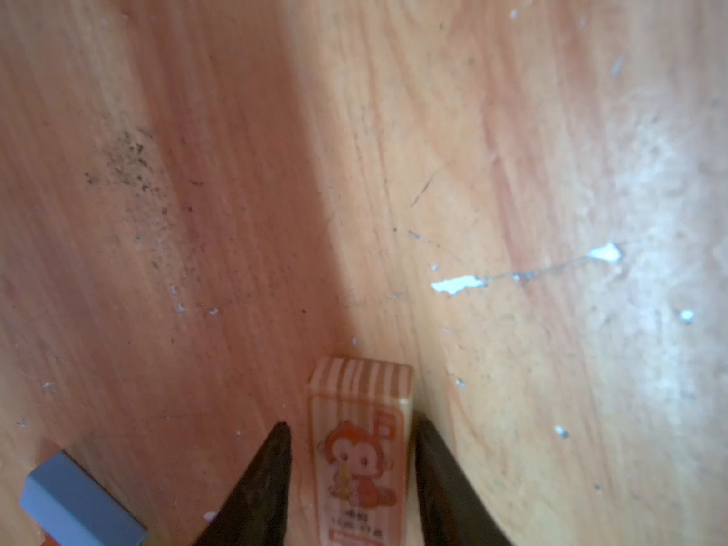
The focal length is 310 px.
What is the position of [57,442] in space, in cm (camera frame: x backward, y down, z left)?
(-15.0, 8.0, 15.4)

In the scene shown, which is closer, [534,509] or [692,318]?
[692,318]

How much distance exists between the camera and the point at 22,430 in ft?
0.510

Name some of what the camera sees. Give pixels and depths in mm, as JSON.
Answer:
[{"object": "printed block", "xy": [359, 454], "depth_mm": 83}, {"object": "light blue block", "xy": [77, 506], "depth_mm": 140}]

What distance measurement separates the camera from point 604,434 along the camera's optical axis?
3.31 inches

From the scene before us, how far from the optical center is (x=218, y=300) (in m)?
0.102

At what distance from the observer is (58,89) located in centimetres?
9.6

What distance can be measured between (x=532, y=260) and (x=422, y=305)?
29 millimetres

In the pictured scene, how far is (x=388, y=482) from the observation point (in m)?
0.083

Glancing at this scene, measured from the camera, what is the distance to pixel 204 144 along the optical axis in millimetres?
89

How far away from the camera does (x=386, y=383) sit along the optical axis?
0.273 feet

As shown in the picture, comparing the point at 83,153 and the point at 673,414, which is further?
the point at 83,153

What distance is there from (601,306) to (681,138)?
36 millimetres

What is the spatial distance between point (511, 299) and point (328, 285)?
50mm

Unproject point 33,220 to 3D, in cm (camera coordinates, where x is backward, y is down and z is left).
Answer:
(-11.4, -1.9, 13.0)

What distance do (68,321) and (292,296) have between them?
0.107 metres

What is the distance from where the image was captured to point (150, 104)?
0.090 meters
